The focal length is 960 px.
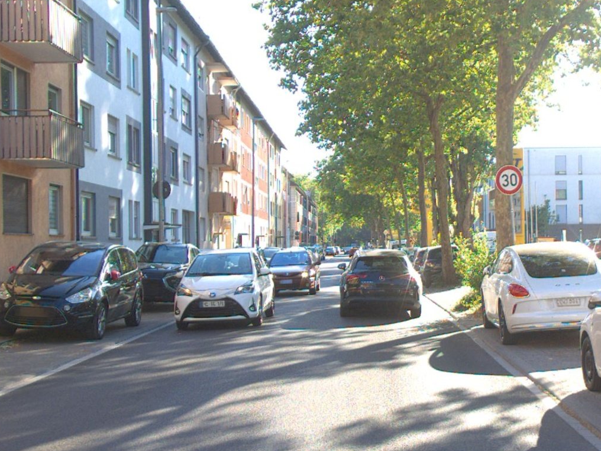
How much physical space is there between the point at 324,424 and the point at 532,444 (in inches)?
78.1

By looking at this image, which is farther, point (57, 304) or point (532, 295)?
point (57, 304)

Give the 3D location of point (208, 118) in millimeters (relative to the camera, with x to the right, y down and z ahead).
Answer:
(-5338, -5983, 56852)

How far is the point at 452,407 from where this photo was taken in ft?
31.9

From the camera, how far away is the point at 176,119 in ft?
157

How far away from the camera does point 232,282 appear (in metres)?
19.4

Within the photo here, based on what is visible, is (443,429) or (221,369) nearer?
(443,429)

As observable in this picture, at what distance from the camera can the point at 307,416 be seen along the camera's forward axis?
9115mm

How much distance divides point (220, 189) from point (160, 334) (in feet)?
140

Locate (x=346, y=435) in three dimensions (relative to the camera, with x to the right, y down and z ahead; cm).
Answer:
(40, 172, 816)

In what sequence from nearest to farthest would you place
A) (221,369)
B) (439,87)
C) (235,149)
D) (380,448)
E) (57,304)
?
(380,448) → (221,369) → (57,304) → (439,87) → (235,149)

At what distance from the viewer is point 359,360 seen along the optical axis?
1349 centimetres

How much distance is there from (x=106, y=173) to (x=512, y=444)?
28.5 meters

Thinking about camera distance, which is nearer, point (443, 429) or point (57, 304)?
point (443, 429)

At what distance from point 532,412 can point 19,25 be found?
19173mm

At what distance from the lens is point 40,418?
32.4ft

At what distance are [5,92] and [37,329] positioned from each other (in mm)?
11552

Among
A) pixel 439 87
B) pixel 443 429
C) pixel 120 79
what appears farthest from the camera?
pixel 120 79

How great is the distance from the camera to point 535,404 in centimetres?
965

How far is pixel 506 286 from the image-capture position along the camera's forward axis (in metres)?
14.7

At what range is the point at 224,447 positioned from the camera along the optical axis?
7783 millimetres

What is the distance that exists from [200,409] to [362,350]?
5360mm

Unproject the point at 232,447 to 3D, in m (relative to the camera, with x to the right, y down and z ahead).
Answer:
(-0.55, 1.72, 7.83)
